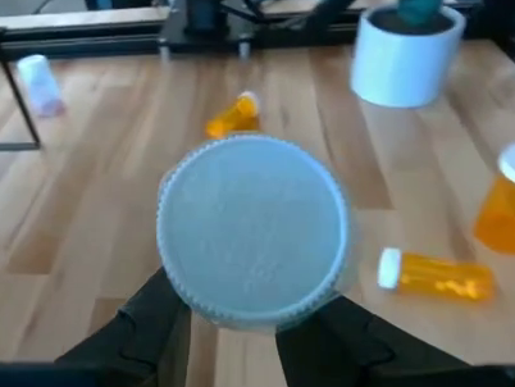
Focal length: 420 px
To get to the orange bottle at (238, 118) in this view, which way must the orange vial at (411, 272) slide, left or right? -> left
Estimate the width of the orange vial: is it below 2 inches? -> yes
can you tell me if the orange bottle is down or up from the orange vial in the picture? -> up
